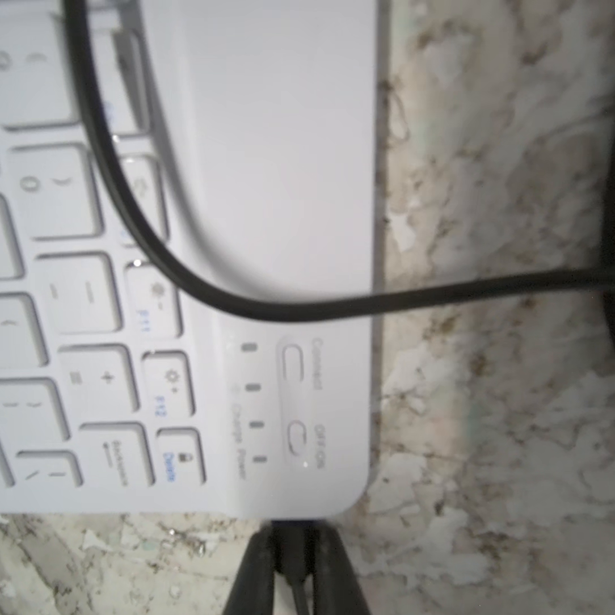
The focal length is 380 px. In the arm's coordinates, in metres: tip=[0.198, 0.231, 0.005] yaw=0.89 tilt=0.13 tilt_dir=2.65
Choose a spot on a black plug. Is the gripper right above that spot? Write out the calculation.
Black plug: pixel (290, 550)
Where the gripper would land: (286, 555)
Offset right in the picture ≈ 0.000 m
Offset up in the picture ≈ 0.003 m
Picture right, in the arm's axes = (cos(yaw), sin(yaw)) = (cos(0.89), sin(0.89)) = (0.629, 0.777)
Picture up, in the arm's axes = (-sin(yaw), cos(yaw)) = (-0.777, 0.629)
Move = offset right × picture right + offset up × picture up = 0.000 × (0.629, 0.777) + 0.003 × (-0.777, 0.629) = (-0.002, 0.002) m
New position = tip + move = (0.198, 0.231) + (-0.002, 0.002) = (0.196, 0.233) m
Length of the move = √((-0.002)² + 0.002²) = 0.003 m
Lined up (within 0.02 m)? 0.003 < 0.02, so yes
